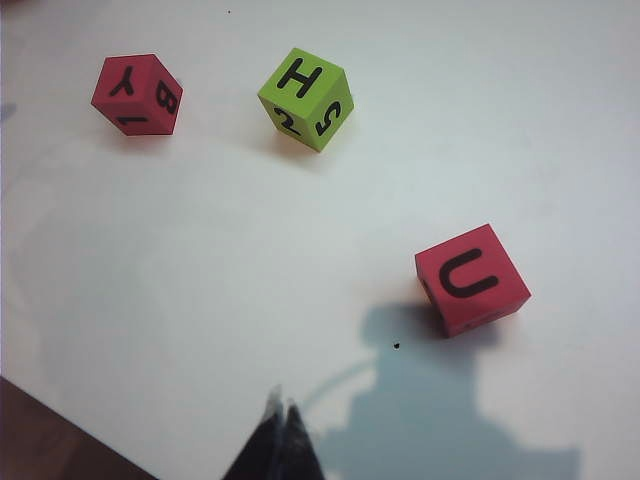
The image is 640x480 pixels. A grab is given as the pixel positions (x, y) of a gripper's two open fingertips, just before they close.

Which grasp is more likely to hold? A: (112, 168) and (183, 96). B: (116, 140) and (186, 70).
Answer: B

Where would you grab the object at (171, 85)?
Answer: [[104, 126], [182, 75]]

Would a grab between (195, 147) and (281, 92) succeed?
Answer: No

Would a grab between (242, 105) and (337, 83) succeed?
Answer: No

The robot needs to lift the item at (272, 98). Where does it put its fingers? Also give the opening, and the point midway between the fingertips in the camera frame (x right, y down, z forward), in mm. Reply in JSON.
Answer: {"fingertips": [[264, 127], [357, 86]], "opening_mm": 84, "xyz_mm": [-13, -109, 378]}

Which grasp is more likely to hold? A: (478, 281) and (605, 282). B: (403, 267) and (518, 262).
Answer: B

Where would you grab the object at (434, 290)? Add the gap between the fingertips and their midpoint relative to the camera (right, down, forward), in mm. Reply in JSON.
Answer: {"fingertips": [[416, 307], [519, 265]], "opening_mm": 72, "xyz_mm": [93, 32, 300]}

